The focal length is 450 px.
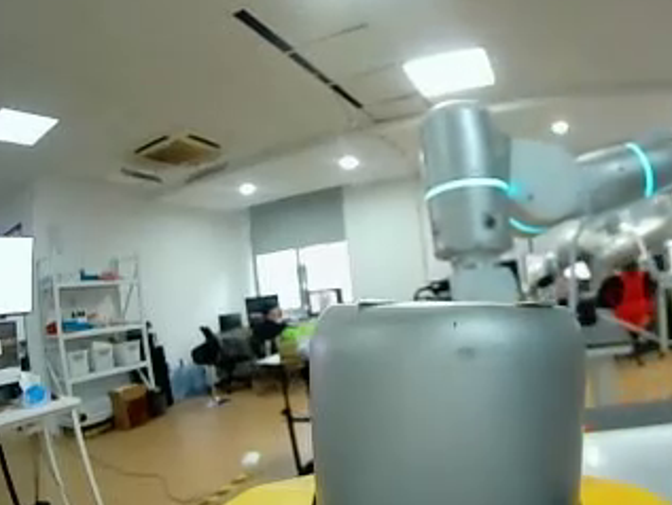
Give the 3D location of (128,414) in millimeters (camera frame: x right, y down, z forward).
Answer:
(-2134, 1487, 3898)

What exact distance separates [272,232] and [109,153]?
2.606 metres

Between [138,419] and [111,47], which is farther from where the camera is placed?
[138,419]

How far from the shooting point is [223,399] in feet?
16.151

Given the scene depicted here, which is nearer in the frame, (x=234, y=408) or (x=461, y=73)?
(x=461, y=73)

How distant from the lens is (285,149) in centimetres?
456.6

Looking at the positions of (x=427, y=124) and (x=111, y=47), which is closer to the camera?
(x=427, y=124)

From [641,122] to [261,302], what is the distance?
5011mm

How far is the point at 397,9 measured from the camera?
93.81 inches

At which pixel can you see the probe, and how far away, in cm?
(446,463), 6.2 cm

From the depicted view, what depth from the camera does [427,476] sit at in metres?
0.062

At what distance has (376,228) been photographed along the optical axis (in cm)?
538.5

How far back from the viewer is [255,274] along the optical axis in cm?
607.8

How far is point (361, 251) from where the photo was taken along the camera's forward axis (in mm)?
5451

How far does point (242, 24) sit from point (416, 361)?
8.998 ft

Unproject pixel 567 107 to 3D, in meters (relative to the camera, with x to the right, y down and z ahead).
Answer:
(2.064, -1.410, 3.630)

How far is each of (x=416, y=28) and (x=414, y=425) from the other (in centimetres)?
294.8

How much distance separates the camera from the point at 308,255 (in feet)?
18.817
